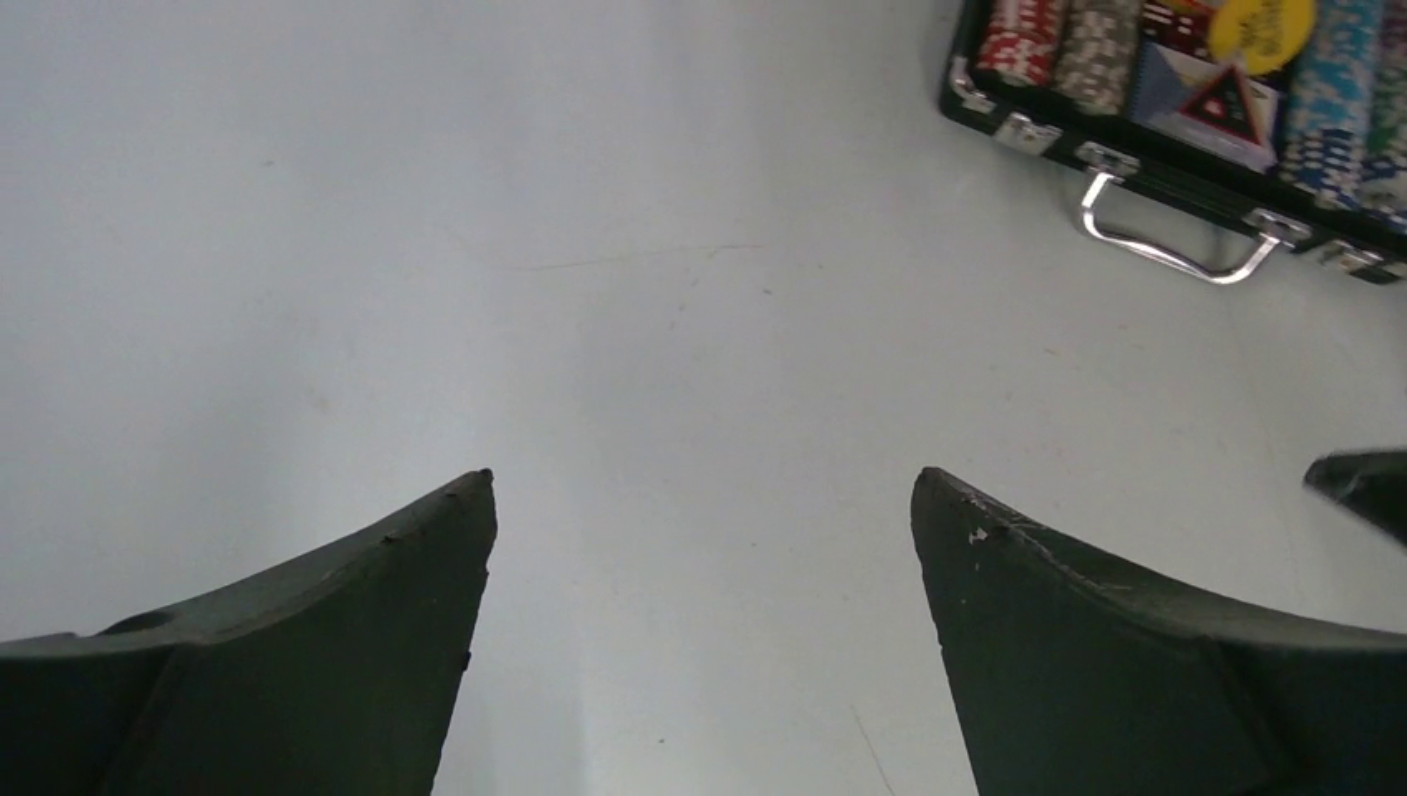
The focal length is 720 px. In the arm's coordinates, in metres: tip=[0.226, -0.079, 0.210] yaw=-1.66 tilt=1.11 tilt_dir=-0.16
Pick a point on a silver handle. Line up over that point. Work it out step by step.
Silver handle: pixel (1276, 228)
Spot straight below the gripper: (653, 534)
Error right in the picture ≈ 0.344 m
Error up in the picture ≈ 0.165 m
Picture right, in the arm's axes = (cos(yaw), sin(yaw)) = (cos(-1.66), sin(-1.66)) = (-0.089, -0.996)
Picture up, in the arm's axes = (-sin(yaw), cos(yaw)) = (0.996, -0.089)
Move = error right × picture right + error up × picture up = 0.344 × (-0.089, -0.996) + 0.165 × (0.996, -0.089) = (0.134, -0.357) m
Target = tip + move = (0.226, -0.079) + (0.134, -0.357) = (0.360, -0.436) m
Distance to move = √(0.134² + (-0.357)²) = 0.381 m
Lined up already (within 0.02 m)? 0.381 ≥ 0.02, so no
